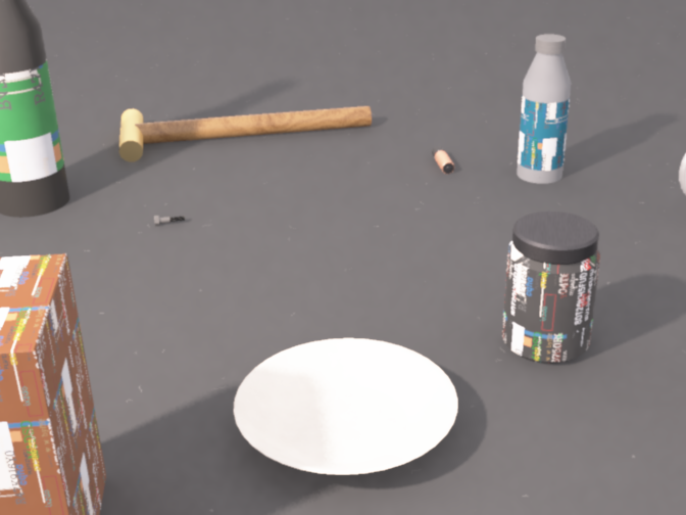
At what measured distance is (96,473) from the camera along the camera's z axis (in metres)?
0.60

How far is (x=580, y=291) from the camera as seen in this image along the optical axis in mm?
702

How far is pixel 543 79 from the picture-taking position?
987 mm

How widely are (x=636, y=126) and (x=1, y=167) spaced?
0.75 meters

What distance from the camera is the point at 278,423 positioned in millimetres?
667

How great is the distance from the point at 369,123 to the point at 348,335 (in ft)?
1.55

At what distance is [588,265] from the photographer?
2.289ft

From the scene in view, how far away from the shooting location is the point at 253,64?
4.741 ft

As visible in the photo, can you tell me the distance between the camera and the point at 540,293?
0.70m

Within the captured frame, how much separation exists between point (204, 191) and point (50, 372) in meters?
0.56

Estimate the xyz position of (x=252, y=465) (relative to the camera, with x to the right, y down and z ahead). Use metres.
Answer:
(-0.060, 0.138, 0.639)

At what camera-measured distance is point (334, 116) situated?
1.18 meters

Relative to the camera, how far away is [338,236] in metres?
0.93

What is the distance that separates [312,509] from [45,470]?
0.17 meters

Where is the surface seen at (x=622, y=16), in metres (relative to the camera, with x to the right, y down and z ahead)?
(0.488, -0.420, 1.663)

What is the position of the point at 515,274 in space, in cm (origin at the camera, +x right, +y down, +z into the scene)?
(12.9, 1.3, 71.4)

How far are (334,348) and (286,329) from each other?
76mm

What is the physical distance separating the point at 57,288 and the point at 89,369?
0.765 feet
